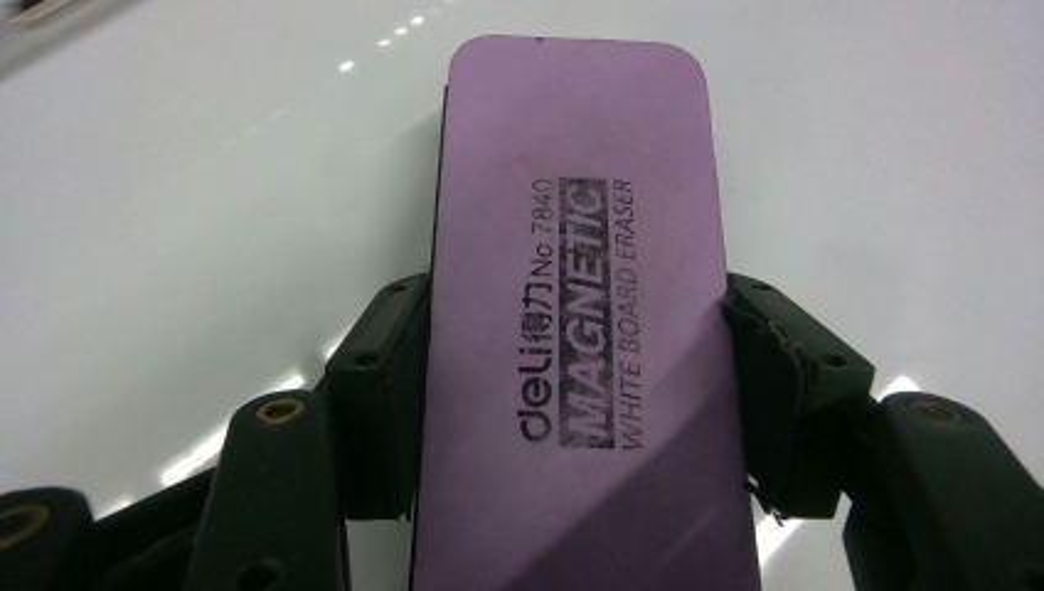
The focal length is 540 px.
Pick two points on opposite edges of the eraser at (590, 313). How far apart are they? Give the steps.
Real size ≈ 4.4 cm
Endpoints: (432, 313), (720, 313)
Apparent size = 720 - 432 = 288 px
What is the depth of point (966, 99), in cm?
13.9
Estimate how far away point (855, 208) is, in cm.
12.9
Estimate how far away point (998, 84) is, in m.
0.14
